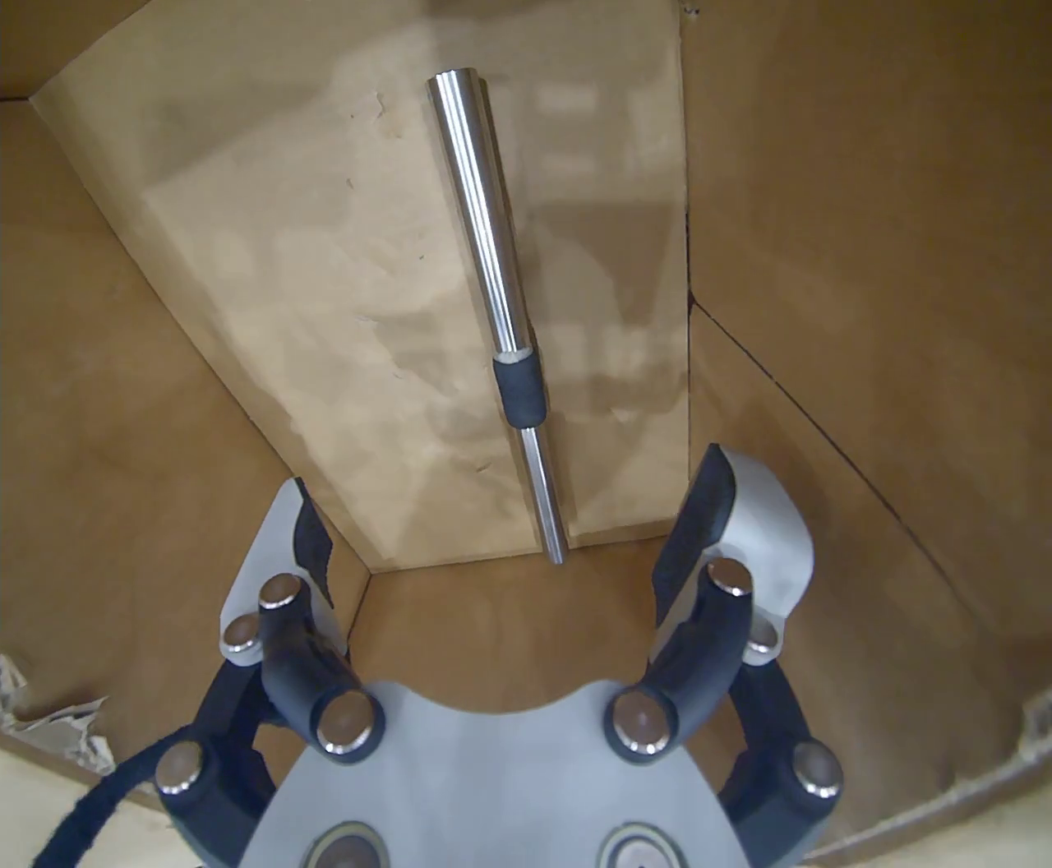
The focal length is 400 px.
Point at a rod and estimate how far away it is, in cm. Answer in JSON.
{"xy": [495, 248], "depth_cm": 14.1}
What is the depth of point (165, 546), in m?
0.156
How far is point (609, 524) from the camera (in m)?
0.242
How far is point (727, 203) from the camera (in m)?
0.112
